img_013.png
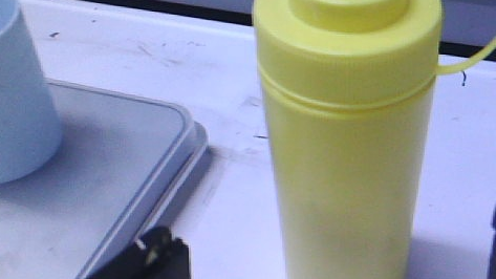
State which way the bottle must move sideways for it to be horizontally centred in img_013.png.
left

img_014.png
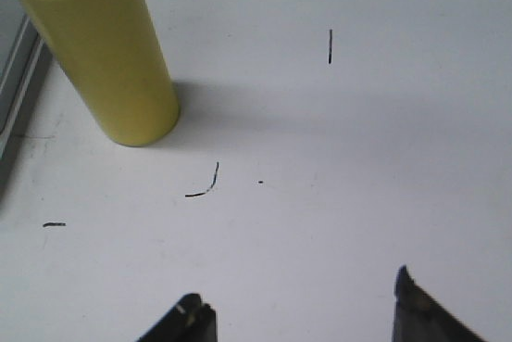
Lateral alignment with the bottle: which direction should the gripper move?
left

